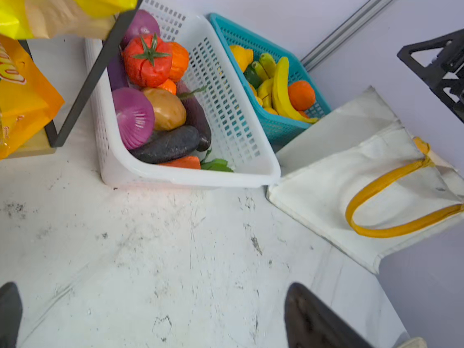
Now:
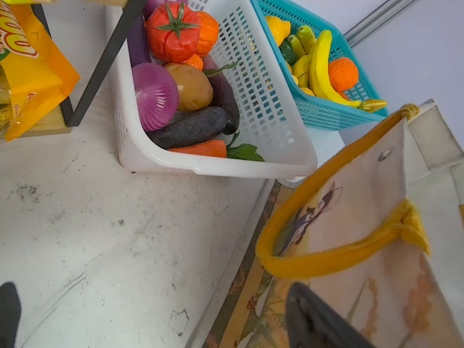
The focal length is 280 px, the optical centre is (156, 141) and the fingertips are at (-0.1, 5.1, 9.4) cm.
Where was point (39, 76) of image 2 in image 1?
[27, 100]
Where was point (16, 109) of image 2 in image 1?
[6, 130]
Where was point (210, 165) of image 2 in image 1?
[187, 176]
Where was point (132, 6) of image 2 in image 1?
[112, 39]
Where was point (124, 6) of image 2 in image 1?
[104, 39]
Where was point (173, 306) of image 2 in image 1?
[157, 312]
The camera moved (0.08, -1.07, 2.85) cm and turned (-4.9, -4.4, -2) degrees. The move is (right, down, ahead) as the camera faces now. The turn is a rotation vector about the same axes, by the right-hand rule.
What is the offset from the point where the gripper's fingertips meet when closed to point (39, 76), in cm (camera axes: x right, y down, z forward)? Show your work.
In image 1: (27, 100)
Lens distortion: small
Without the rotation = (27, 100) rotated by (4.9, 4.4, 2) degrees = (52, 73)
Shift in x = 52 - 39 = 13 px
Pixels from centre = 52 - 156 = -104 px
Depth = (focal length · move right - pixels from centre · move ahead) / shift = (280 · 0.08 - (-104) · 2.85) / 13 = (22.4 - (-296.4)) / 13 = 318.8 / 13 = 24.5 cm
Right of the camera ≈ -10.2 cm
Down from the camera ≈ -5.3 cm
From the fingertips = (right, down, depth) - fingertips = (-10.2, -5.3, 24.5) - (-0.1, 5.1, 9.4) = (-10.1, -10.4, 15.1) cm
Is that point where the fingertips would close? no
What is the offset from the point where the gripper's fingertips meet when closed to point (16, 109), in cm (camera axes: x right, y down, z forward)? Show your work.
In image 1: (6, 130)
Lens distortion: small
Without the rotation = (6, 130) rotated by (4.9, 4.4, 2) degrees = (32, 102)
Shift in x = 32 - 16 = 16 px
Pixels from centre = 32 - 156 = -124 px
Depth = (focal length · move right - pixels from centre · move ahead) / shift = (280 · 0.08 - (-124) · 2.85) / 16 = (22.4 - (-353.4)) / 16 = 375.8 / 16 = 23.5 cm
Right of the camera ≈ -11.8 cm
Down from the camera ≈ -2.5 cm
From the fingertips = (right, down, depth) - fingertips = (-11.8, -2.5, 23.5) - (-0.1, 5.1, 9.4) = (-11.7, -7.6, 14.1) cm
Is that point where the fingertips would close? no
